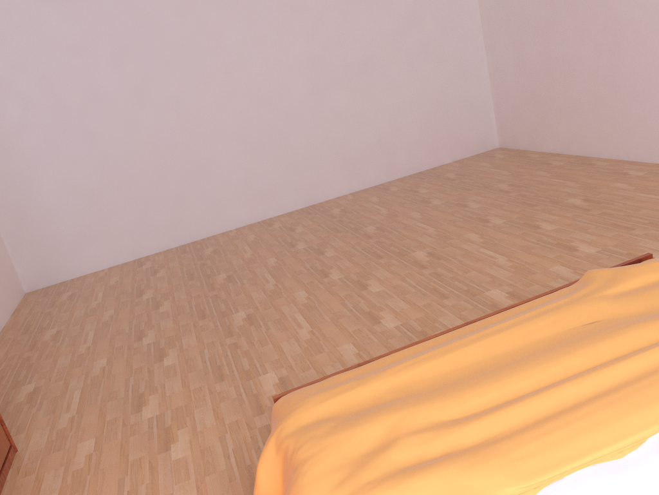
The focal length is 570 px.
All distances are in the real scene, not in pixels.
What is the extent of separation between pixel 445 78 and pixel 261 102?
5.95 feet

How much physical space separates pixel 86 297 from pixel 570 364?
3689 mm

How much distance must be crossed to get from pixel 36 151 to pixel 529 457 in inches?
178

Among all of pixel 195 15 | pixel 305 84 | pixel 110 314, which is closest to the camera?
pixel 110 314

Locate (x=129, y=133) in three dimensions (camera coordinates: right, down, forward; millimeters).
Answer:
(-1668, -945, 4749)

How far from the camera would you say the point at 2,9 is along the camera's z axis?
4.29 m

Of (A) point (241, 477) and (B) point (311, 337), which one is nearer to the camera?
(A) point (241, 477)

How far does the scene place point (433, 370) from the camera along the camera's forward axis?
5.23ft

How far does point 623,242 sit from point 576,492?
2.15 m

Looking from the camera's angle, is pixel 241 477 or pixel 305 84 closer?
pixel 241 477

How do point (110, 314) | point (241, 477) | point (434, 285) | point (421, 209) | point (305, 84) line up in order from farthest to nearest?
1. point (305, 84)
2. point (421, 209)
3. point (110, 314)
4. point (434, 285)
5. point (241, 477)

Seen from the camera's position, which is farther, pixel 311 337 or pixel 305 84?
pixel 305 84

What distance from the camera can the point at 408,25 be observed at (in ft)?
17.3

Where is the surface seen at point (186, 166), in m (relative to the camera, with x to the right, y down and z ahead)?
(-1.24, -0.70, 4.95)

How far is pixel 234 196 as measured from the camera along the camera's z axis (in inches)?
202

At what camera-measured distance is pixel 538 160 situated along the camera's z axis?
4.97 meters

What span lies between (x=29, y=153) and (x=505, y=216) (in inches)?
145

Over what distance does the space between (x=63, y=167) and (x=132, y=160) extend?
0.54 meters

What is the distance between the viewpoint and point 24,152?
454cm

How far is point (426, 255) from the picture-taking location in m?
3.40

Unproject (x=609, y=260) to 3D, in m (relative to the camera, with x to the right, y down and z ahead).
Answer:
(1.35, 0.06, 2.75)

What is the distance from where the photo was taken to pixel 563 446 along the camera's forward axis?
3.86 ft

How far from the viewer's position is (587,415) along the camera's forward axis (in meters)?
1.24
